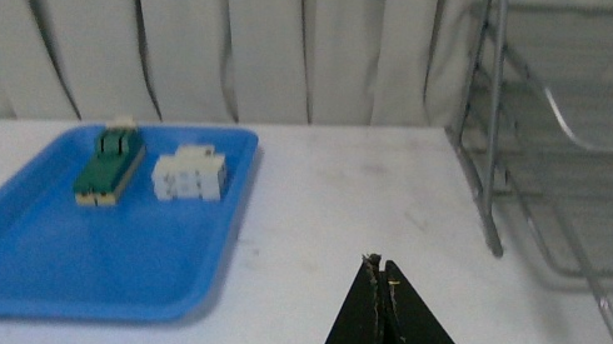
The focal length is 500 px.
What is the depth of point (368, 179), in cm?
63.2
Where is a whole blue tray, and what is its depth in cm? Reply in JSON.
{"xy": [39, 259], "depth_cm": 50.2}
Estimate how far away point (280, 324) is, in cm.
43.0
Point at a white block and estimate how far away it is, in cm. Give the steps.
Location: (189, 175)
Endpoints: (153, 172), (225, 172)
Apparent size = 225 - 153 = 72 px
Real size ~ 8.2 cm
Depth = focal length * real size / apparent size = 500 * 8.2 / 72 = 56.9 cm
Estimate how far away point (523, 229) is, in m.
0.54
